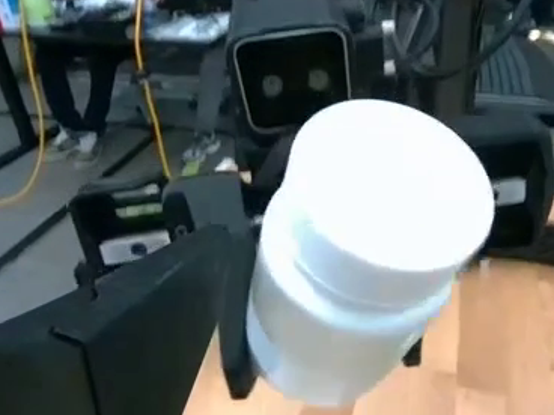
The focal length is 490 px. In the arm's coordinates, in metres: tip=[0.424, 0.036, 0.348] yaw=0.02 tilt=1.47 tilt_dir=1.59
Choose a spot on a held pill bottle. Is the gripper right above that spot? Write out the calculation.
Held pill bottle: at (362, 248)
Where the gripper would land: (380, 247)
Error right in the image ~ -0.006 m
Error up in the image ~ -0.028 m
Image right, in the arm's axes = (cos(yaw), sin(yaw)) = (cos(0.02), sin(0.02)) = (1.000, 0.020)
Image up, in the arm's axes = (-sin(yaw), cos(yaw)) = (-0.020, 1.000)
Move = error right * image right + error up * image up = -0.006 * (1.000, 0.020) + (-0.028) * (-0.020, 1.000) = (-0.005, -0.028) m
New position = tip + move = (0.424, 0.036) + (-0.005, -0.028) = (0.419, 0.008) m
Length of the move = sqrt((-0.005)**2 + (-0.028)**2) = 0.028 m
Lined up (within 0.02 m)? 0.028 >= 0.02, so no
